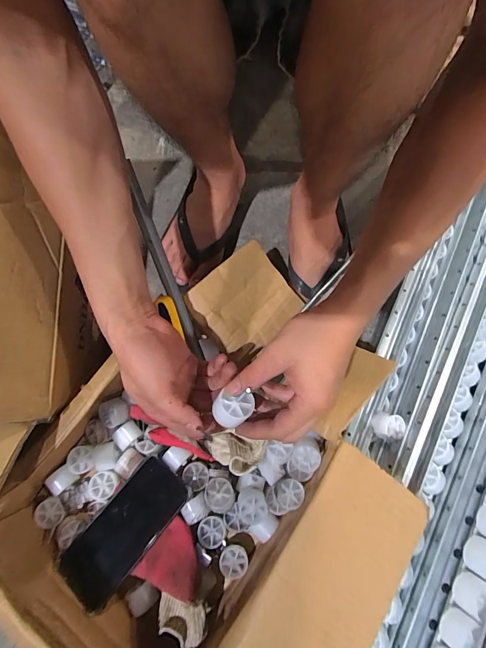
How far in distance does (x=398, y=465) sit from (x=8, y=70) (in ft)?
1.76

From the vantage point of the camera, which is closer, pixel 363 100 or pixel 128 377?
pixel 363 100

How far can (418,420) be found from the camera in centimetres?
43.6

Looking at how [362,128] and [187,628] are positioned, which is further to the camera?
[187,628]

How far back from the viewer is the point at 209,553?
0.42 metres

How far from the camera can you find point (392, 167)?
309 mm

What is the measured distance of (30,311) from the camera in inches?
14.29

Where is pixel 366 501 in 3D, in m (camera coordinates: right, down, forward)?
(0.129, 0.185, 0.359)

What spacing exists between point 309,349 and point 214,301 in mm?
177

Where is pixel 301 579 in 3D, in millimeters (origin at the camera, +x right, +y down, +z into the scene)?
(57, 245, 330)

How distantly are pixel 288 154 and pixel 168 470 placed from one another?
540 millimetres

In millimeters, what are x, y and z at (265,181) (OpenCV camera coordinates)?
(38, -244, 592)

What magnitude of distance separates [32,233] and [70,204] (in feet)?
0.38

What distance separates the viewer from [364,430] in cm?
44.4

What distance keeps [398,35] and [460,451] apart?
42.4 cm

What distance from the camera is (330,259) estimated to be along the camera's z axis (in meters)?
0.49

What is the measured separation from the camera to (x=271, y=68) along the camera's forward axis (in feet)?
1.97

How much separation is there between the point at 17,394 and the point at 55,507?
0.647 feet

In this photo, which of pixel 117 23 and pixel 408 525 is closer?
pixel 117 23

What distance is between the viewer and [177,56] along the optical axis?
25.0 centimetres

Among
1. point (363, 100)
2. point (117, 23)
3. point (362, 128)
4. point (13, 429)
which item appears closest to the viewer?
point (117, 23)

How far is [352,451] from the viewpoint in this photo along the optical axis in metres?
0.36

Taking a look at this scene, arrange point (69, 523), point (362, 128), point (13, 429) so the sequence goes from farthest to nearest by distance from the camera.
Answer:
point (69, 523) > point (13, 429) > point (362, 128)
